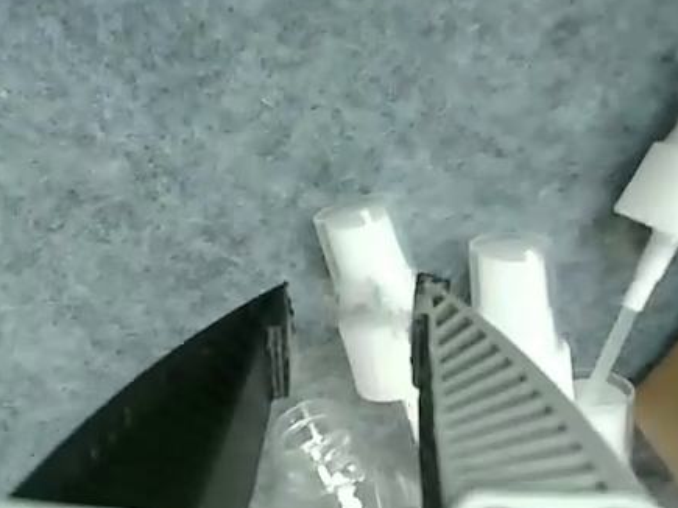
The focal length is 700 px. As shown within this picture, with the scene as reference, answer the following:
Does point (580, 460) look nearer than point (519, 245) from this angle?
Yes

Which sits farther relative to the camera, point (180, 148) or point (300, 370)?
point (300, 370)

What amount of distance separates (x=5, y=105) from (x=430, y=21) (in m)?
0.092

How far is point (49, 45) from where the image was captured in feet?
0.466

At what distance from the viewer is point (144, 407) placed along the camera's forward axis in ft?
0.331

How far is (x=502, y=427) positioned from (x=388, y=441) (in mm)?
90

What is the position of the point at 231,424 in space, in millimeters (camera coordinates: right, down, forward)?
(-15, 24, 100)

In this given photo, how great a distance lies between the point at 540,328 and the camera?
151 mm

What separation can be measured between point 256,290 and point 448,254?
45mm

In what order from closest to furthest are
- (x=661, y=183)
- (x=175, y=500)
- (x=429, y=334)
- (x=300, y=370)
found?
(x=175, y=500) < (x=429, y=334) < (x=661, y=183) < (x=300, y=370)

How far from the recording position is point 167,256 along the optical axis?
161 mm

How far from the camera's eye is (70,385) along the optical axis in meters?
0.175

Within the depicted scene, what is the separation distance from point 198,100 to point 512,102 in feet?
0.218

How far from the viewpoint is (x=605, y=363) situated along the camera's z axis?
0.173 m

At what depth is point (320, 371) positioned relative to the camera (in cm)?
17.4

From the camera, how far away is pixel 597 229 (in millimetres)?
160

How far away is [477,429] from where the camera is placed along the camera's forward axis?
0.315ft

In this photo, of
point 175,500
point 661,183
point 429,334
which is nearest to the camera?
point 175,500

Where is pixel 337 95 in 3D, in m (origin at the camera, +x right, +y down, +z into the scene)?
(0.000, -0.033, 0.147)

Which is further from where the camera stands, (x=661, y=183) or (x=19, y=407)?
(x=19, y=407)

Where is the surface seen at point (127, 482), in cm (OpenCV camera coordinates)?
(-2.6, 2.8, 8.7)

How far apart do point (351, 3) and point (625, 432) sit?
11.3cm

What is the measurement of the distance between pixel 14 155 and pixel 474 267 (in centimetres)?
10.4
